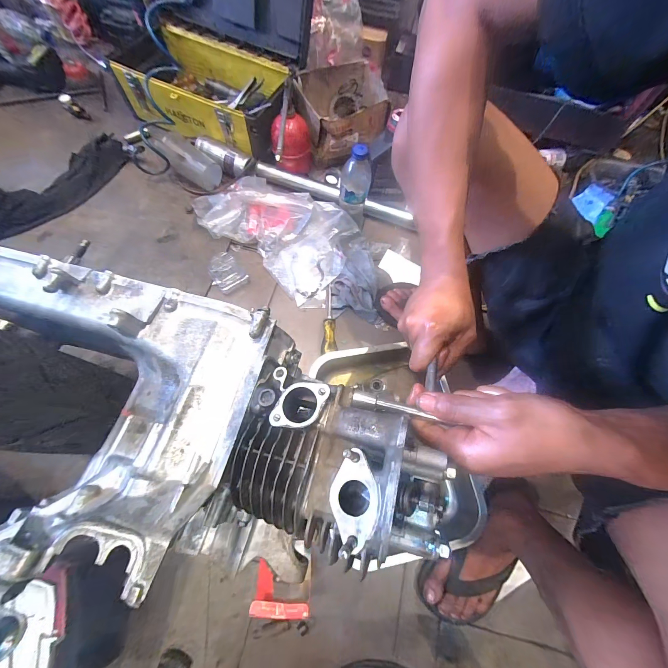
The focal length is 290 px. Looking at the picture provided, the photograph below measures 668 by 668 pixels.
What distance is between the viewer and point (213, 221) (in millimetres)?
686

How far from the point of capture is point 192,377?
0.247 meters

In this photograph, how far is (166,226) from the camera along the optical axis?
727 millimetres

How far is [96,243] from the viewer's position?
0.696m

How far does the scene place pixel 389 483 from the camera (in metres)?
0.193

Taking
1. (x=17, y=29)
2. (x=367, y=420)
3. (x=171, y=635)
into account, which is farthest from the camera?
(x=17, y=29)

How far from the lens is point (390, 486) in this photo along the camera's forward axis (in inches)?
7.56

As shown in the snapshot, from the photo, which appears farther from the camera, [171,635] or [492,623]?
[492,623]

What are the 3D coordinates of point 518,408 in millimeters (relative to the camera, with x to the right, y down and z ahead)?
(127, 51, 199)

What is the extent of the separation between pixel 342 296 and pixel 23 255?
49.5 cm

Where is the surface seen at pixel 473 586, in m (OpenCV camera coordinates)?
(0.221, 0.400, 0.458)

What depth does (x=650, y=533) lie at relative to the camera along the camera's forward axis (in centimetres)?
24.9

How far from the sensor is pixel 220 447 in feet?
0.766

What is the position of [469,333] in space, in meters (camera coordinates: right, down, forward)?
(0.137, -0.001, 0.292)

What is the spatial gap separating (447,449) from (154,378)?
0.844ft

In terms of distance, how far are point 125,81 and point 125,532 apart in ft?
3.580

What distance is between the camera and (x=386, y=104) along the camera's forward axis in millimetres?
736

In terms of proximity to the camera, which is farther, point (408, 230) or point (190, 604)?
point (408, 230)

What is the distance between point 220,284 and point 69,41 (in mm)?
1305

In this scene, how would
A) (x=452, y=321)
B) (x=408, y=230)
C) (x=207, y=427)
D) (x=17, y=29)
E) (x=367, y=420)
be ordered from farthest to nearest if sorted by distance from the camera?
(x=17, y=29)
(x=408, y=230)
(x=452, y=321)
(x=207, y=427)
(x=367, y=420)

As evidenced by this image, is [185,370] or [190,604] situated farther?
[190,604]

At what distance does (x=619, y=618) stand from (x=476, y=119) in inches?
17.26
